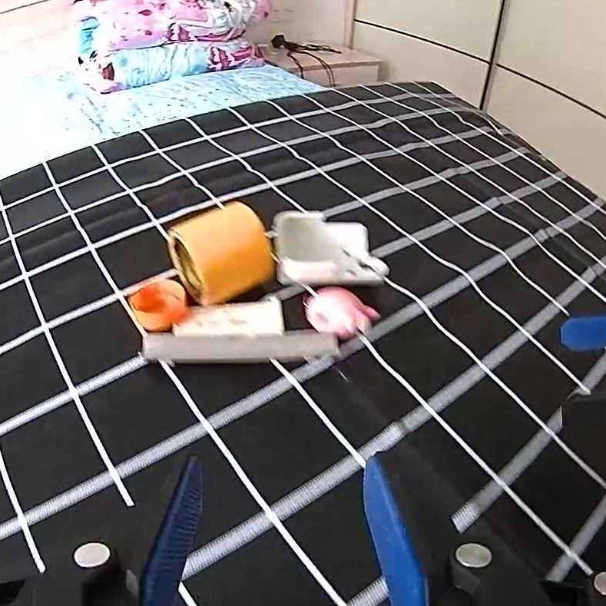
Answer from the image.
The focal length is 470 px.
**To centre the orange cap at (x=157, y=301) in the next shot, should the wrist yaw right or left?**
left

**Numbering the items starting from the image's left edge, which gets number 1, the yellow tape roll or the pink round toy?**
the yellow tape roll

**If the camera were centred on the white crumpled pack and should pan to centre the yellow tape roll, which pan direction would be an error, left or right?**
right

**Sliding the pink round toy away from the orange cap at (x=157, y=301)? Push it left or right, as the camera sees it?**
right

